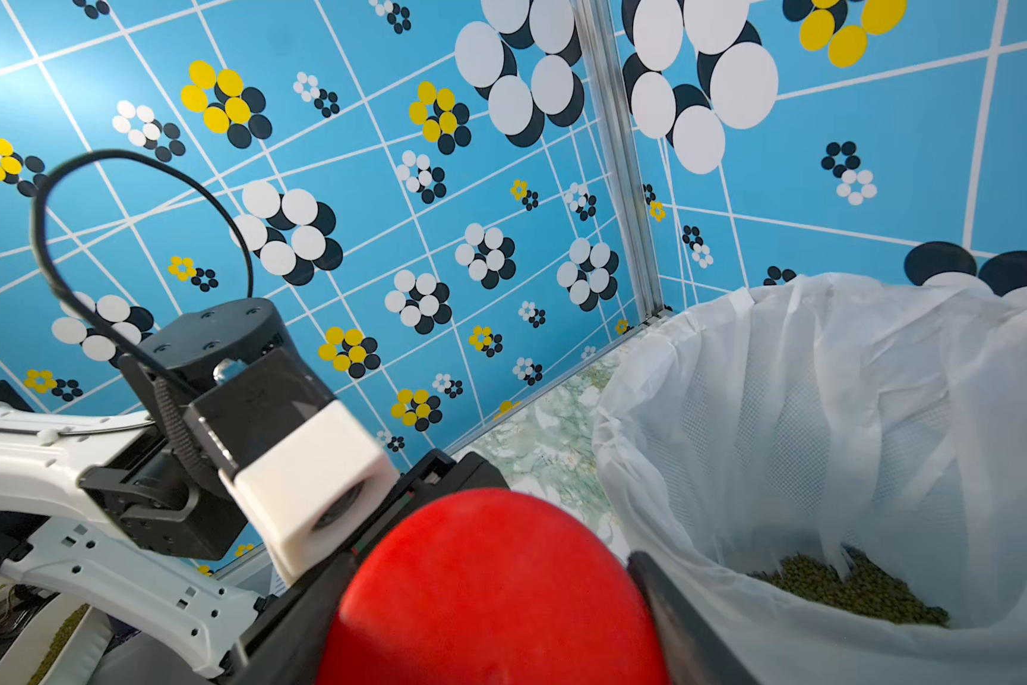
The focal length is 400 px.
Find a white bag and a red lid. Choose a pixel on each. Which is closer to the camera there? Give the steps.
White bag: pixel (811, 420), depth ≈ 32.5 cm
Red lid: pixel (494, 610), depth ≈ 7.1 cm
Depths: 7.1 < 32.5
Closer to the camera: red lid
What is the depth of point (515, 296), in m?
0.746
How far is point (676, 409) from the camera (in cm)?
32.3
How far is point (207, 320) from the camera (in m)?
0.198
